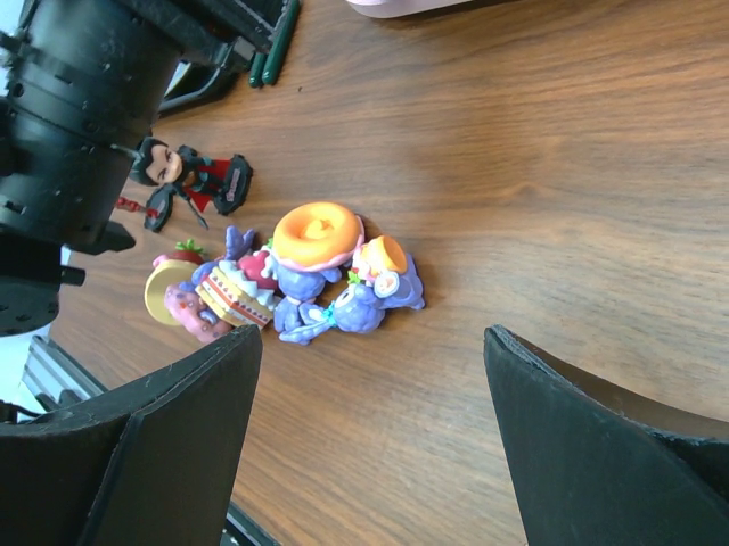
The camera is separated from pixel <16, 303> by 22.0cm.
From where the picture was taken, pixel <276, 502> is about 31.2cm away.
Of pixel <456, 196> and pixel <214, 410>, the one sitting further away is pixel <456, 196>.
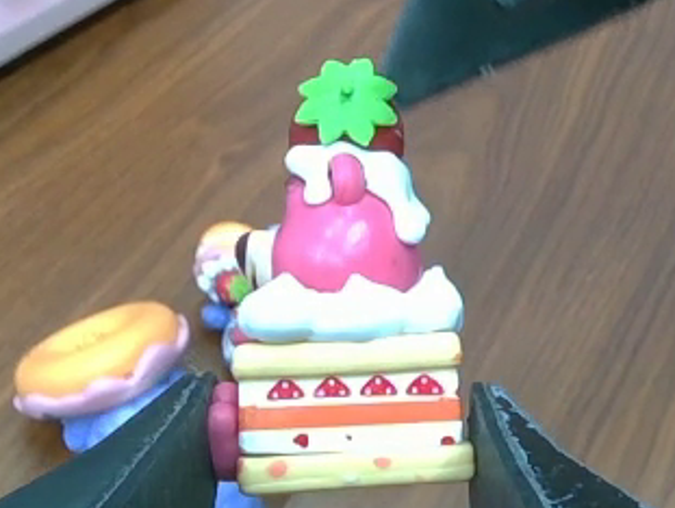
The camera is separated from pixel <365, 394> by 13.1cm.
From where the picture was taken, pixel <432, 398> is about 13.0cm away.
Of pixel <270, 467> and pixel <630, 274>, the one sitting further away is pixel <630, 274>.
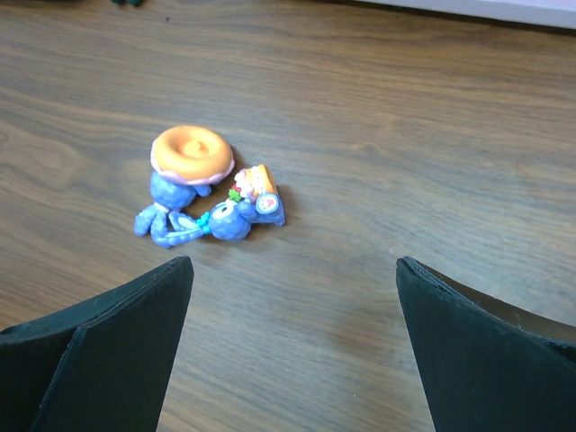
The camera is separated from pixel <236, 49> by 31.0cm.
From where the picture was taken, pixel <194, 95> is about 31.2cm away.
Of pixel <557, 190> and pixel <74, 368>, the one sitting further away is pixel <557, 190>.
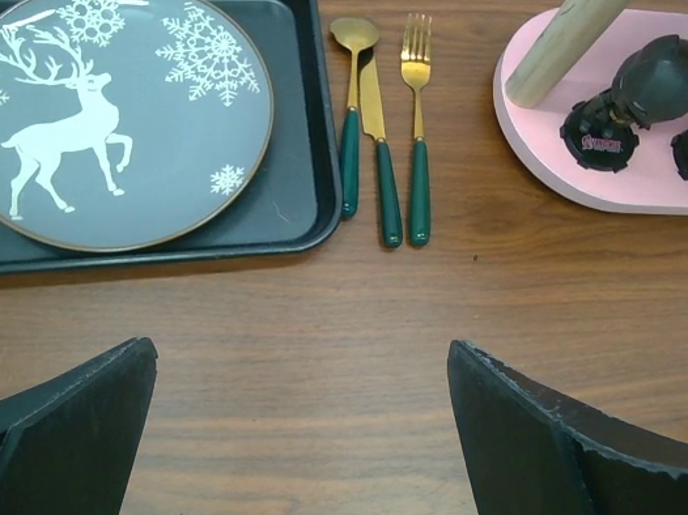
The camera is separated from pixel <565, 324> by 36.5cm.
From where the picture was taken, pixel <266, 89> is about 36.3cm away.
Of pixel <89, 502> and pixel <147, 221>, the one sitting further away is pixel <147, 221>.
